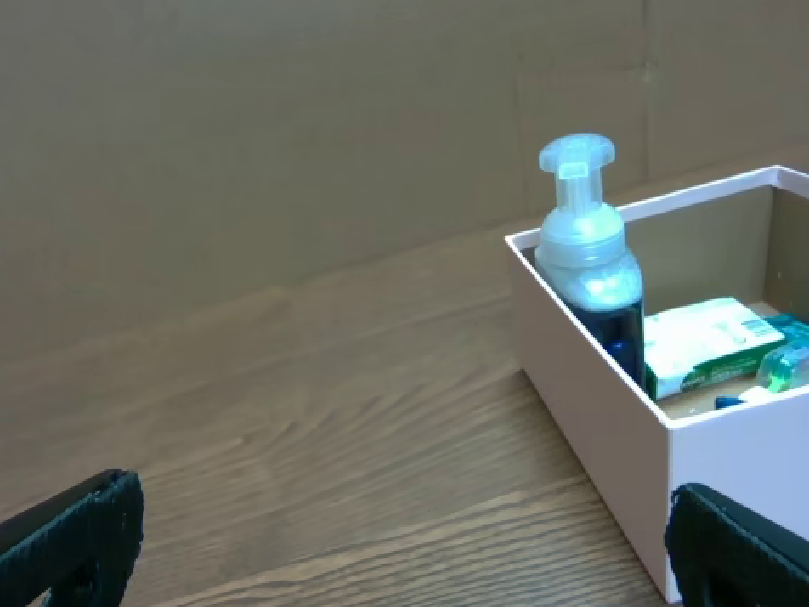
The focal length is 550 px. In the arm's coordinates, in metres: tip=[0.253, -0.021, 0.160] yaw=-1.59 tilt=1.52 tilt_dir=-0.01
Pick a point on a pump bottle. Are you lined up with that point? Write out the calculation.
Pump bottle: pixel (590, 255)
Where the gripper would land if it went straight down: below the picture
Gap right in the picture ≈ 0.084 m
Gap up in the picture ≈ 0.186 m
Picture right, in the arm's axes = (cos(yaw), sin(yaw)) = (cos(-1.59), sin(-1.59)) = (-0.019, -1.000)
Picture up, in the arm's axes = (-sin(yaw), cos(yaw)) = (1.000, -0.019)
Move = gap right × picture right + gap up × picture up = 0.084 × (-0.019, -1.000) + 0.186 × (1.000, -0.019) = (0.184, -0.088) m
New position = tip + move = (0.253, -0.021) + (0.184, -0.088) = (0.437, -0.109) m
Length of the move = √(0.184² + (-0.088)²) = 0.204 m
Lined up (within 0.02 m)? 0.204 ≥ 0.02, so no
